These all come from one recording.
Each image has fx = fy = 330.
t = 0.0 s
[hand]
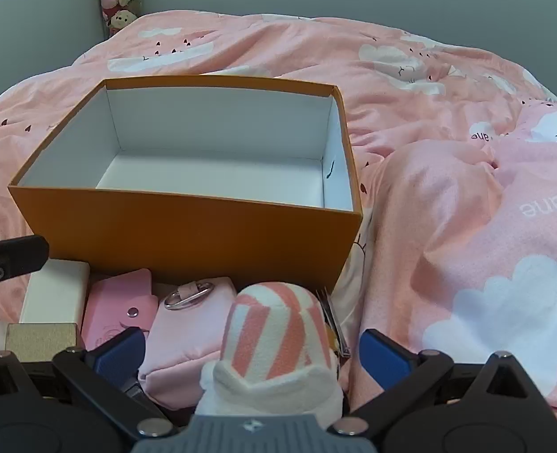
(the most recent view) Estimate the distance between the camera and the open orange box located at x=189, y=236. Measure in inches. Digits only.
10.1
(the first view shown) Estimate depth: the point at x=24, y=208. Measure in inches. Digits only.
9.5
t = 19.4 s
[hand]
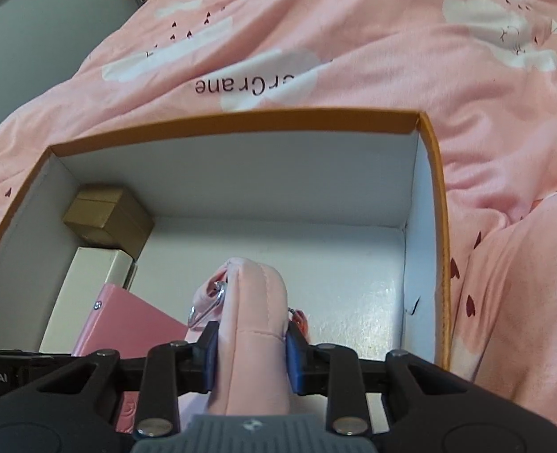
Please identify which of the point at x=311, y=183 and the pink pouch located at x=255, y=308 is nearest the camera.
pink pouch located at x=255, y=308
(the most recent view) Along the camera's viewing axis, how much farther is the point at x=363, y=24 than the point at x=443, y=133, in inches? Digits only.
2.4
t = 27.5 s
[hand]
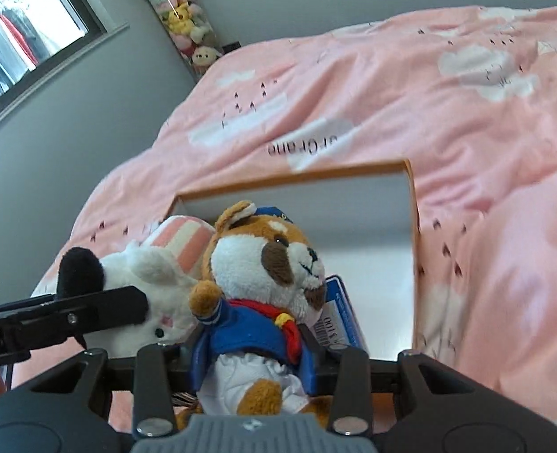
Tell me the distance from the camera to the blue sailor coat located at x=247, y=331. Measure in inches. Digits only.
4.2
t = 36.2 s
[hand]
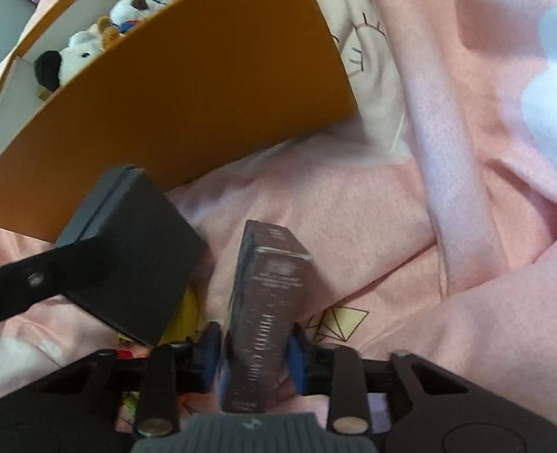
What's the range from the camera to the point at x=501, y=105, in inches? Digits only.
4.9
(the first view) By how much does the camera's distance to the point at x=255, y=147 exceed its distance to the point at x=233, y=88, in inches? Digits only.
2.5
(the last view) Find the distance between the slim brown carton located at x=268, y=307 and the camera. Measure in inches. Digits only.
4.5
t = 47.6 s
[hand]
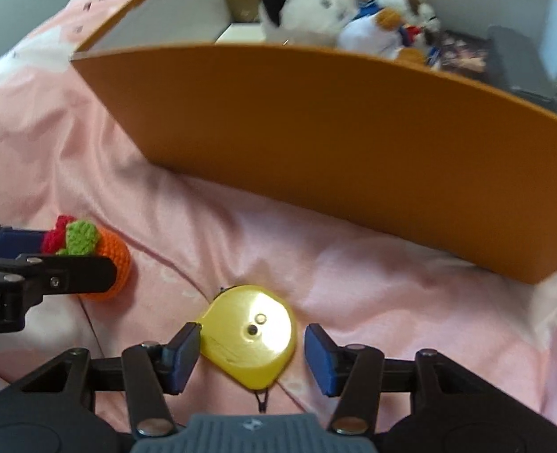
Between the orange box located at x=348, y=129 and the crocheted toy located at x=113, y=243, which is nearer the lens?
orange box
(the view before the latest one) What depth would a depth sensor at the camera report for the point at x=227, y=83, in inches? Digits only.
5.9
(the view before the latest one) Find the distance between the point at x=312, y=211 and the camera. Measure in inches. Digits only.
7.2
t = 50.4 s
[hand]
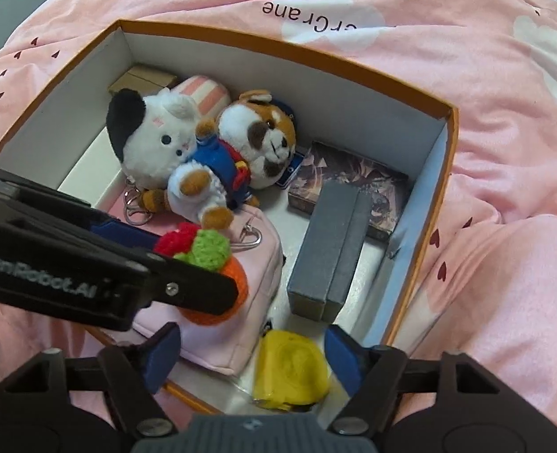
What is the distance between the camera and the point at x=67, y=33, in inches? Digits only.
14.3
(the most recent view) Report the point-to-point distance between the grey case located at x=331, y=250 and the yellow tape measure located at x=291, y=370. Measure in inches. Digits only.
3.2
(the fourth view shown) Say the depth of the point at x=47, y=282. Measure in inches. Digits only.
4.0
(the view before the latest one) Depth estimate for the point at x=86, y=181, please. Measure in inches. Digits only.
8.7
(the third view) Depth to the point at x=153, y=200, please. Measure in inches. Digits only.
23.5
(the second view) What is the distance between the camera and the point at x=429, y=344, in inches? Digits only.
5.1
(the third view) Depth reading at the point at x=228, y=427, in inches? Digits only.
2.1
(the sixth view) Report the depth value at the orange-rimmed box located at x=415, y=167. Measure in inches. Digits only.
10.0
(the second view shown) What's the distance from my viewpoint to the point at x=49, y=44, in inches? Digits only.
45.4
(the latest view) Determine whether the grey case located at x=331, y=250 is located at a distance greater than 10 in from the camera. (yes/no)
No
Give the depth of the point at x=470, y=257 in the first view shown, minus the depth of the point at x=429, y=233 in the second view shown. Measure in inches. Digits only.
3.1
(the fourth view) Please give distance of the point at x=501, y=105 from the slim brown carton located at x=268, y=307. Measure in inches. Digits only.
5.5
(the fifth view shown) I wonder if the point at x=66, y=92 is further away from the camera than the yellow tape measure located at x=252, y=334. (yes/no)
Yes
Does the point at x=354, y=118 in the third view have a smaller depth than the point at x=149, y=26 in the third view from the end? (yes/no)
No
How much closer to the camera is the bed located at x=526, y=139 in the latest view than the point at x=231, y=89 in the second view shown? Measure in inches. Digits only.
3.8
